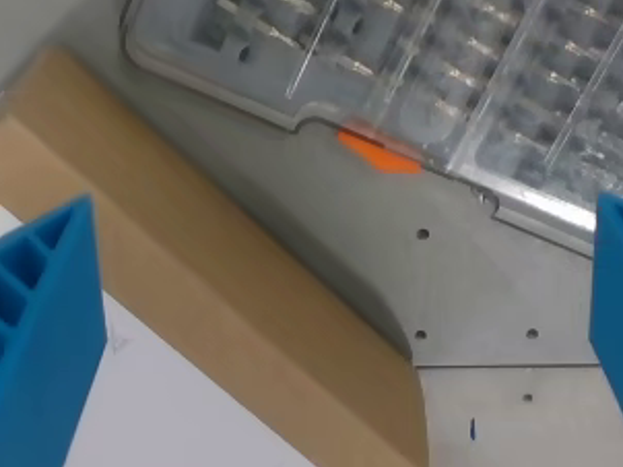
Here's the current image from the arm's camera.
distance camera the spot at (155, 284)
32.3 cm
Camera distance of the spot at (184, 329)?
32.9 cm
Which one is closer to the lens, the spot at (42, 112) or the spot at (421, 277), in this image?
the spot at (42, 112)
How far is the spot at (42, 112) from the spot at (153, 422)?
8.9 cm
i need the depth for the spot at (110, 19)
35.7 cm
depth of the spot at (153, 422)
34.2 cm
How far would I have to move to get from the spot at (110, 19) to the spot at (155, 284) in a straight line?
8.3 cm
